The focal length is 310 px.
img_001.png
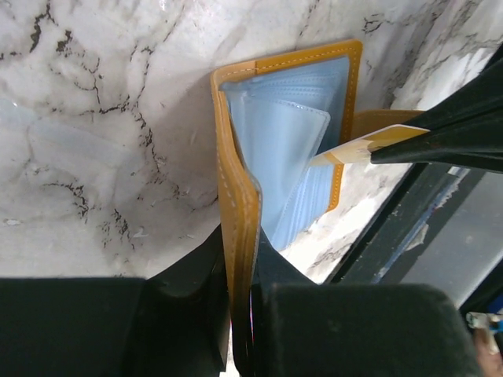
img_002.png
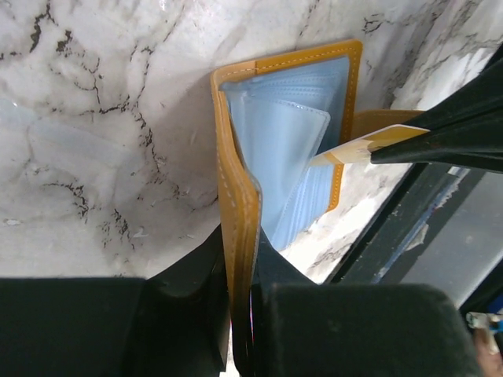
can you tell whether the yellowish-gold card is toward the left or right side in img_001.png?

Right

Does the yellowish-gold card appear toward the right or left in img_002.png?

Right

